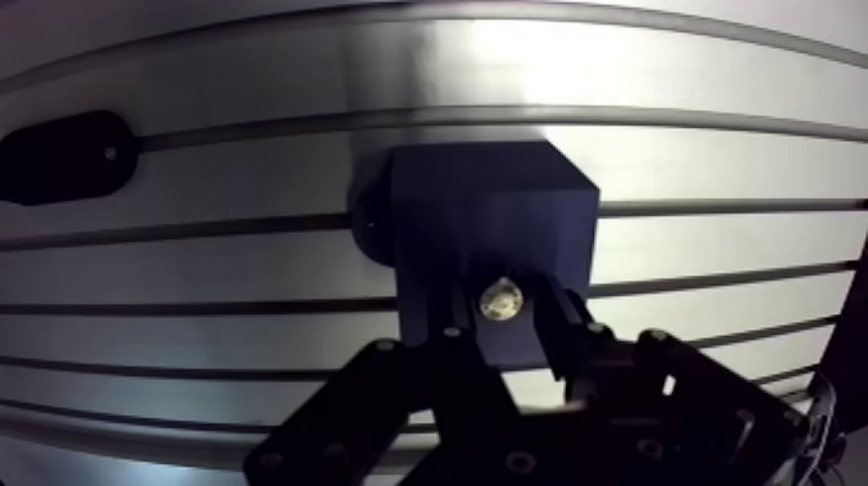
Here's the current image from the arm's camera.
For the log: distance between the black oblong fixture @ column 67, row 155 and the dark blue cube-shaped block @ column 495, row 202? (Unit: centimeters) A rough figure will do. 22
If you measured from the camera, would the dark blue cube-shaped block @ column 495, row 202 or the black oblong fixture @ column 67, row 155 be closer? dark blue cube-shaped block
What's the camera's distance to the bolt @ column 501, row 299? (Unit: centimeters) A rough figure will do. 18
